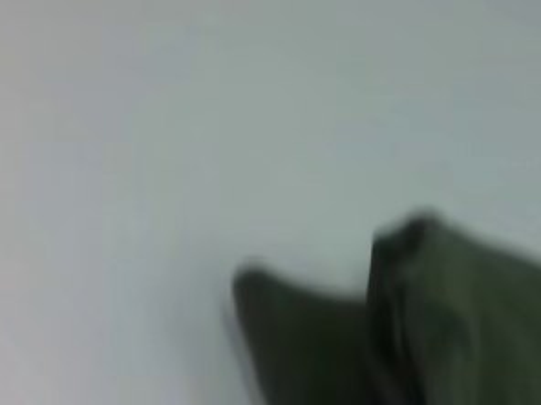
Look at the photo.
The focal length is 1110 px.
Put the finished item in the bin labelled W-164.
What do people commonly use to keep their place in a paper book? A bookmark
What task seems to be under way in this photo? Unclear; the view is too blurry
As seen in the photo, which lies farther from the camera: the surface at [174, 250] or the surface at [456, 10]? the surface at [456, 10]
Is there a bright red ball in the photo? No, there isn't
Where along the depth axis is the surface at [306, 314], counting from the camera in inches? 13.2 inches
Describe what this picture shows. A blurry close-up shows a dark, greenish, soft-looking shape with two raised points in the lower right, against a plain pale grey background.
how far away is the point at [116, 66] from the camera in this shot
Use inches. 15.7 inches
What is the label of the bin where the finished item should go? W-164
